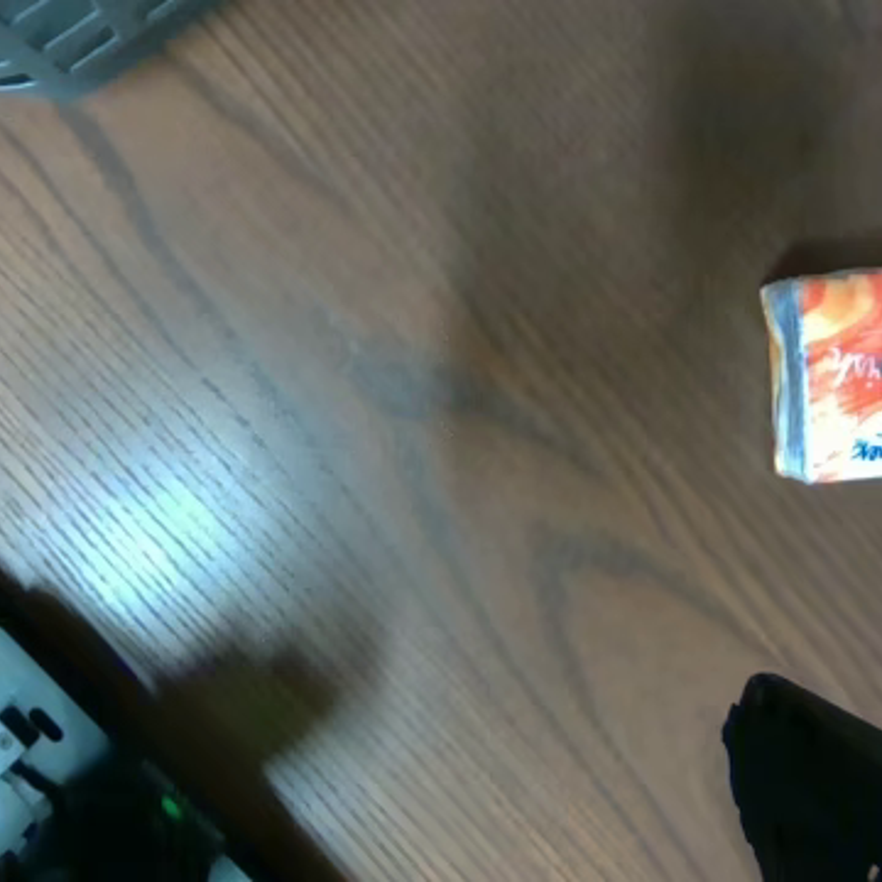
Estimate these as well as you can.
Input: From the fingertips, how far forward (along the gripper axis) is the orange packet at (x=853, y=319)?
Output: 19.0 cm.
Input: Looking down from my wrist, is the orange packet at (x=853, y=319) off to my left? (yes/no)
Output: no
